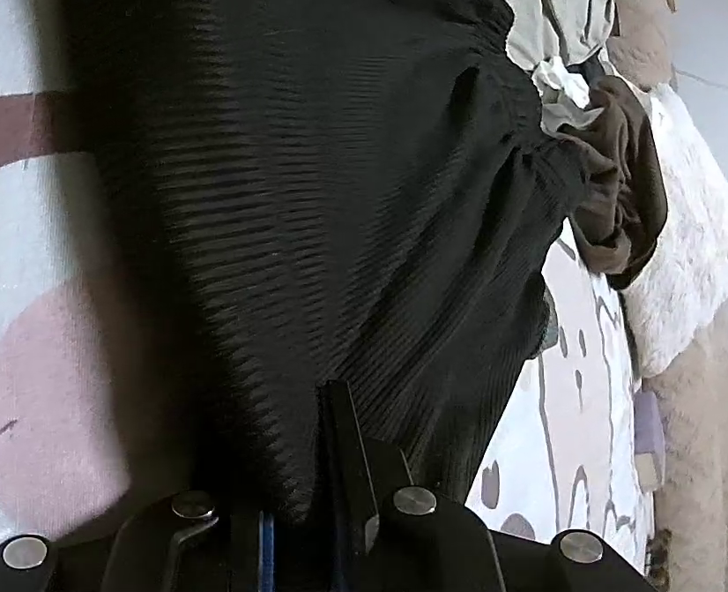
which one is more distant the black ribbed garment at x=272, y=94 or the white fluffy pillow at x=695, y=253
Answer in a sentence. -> Of the black ribbed garment at x=272, y=94 and the white fluffy pillow at x=695, y=253, the more remote from the camera is the white fluffy pillow.
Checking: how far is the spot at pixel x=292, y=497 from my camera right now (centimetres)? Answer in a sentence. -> From where the picture was taken, the spot at pixel x=292, y=497 is about 8.4 cm away.
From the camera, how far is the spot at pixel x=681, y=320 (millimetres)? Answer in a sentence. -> The spot at pixel x=681, y=320 is at a depth of 765 mm.
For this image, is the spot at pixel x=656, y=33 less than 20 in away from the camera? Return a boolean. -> false
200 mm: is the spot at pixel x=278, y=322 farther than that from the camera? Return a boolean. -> false
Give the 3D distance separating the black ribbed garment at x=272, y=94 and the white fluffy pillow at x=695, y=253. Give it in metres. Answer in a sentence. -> From the black ribbed garment at x=272, y=94 to the white fluffy pillow at x=695, y=253 it is 0.850 m.
